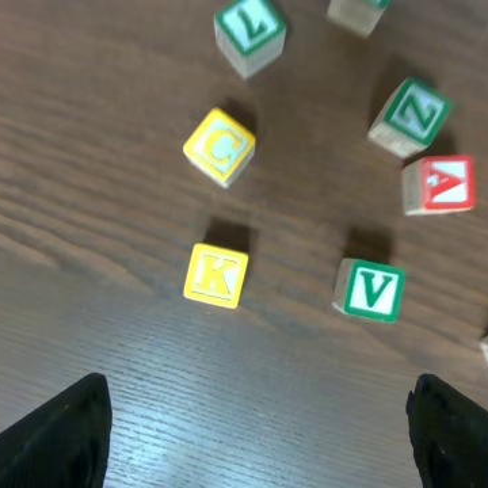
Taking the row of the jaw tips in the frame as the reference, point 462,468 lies below it.
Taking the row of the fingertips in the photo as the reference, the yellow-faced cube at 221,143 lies above it.
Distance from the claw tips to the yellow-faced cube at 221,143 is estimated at 6.7 inches.
